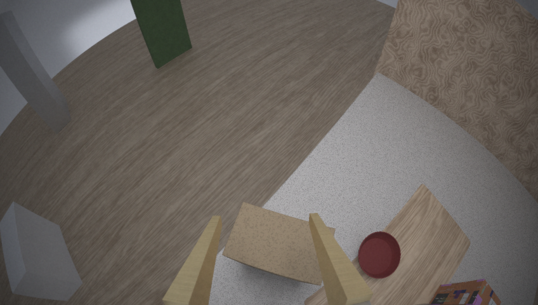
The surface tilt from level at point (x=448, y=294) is 90 deg.
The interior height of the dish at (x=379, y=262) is 2.0 cm.
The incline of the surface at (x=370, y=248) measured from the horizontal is 0 deg.
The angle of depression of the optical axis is 58 deg.
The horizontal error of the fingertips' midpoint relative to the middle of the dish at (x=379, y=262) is 21.3 cm.
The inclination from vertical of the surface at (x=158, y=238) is 90 deg.
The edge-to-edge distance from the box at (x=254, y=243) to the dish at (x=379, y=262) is 8.6 cm.
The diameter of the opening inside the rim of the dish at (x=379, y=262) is 9.1 cm.
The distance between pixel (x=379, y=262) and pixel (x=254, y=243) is 28.5 cm.
